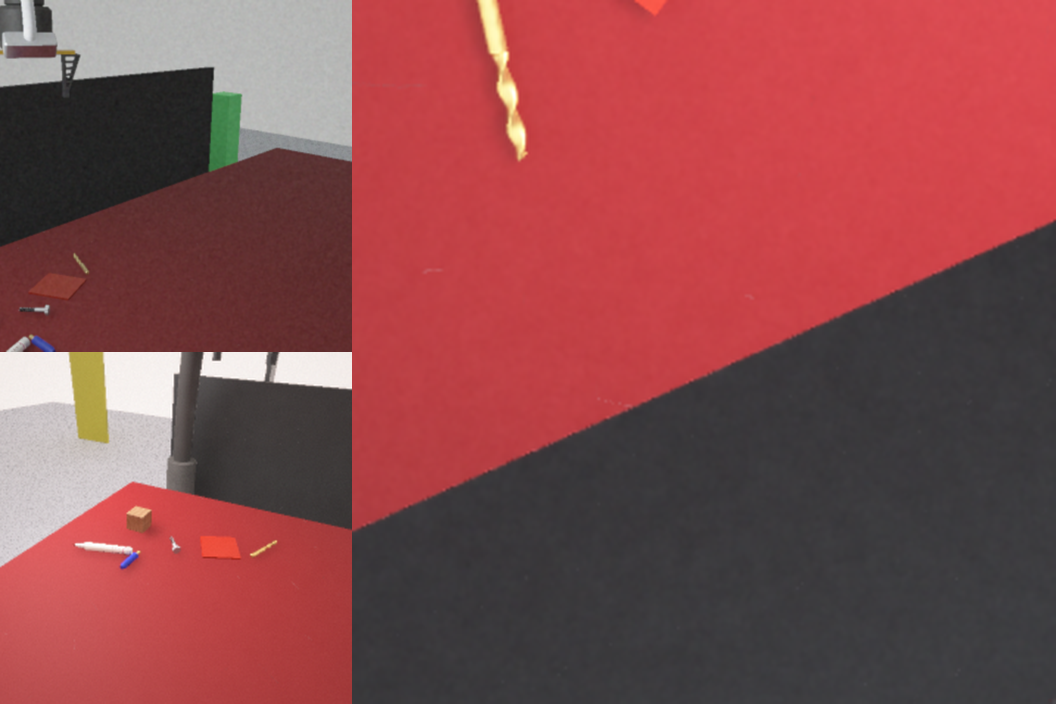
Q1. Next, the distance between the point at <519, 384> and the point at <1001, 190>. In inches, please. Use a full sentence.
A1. From the point at <519, 384> to the point at <1001, 190> it is 9.1 inches.

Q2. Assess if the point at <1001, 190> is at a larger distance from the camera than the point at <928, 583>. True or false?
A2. False

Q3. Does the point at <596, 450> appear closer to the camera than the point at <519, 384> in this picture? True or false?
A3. False

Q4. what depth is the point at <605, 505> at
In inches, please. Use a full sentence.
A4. Looking through the camera, the point at <605, 505> is about 36.9 inches away.

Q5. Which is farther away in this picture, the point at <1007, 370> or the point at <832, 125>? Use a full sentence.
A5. In terms of distance to the camera, between the point at <1007, 370> and the point at <832, 125> the larger belongs to the point at <1007, 370>.

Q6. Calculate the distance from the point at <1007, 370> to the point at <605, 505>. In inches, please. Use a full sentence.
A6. The 3D distance between the point at <1007, 370> and the point at <605, 505> comes to 14.6 inches.

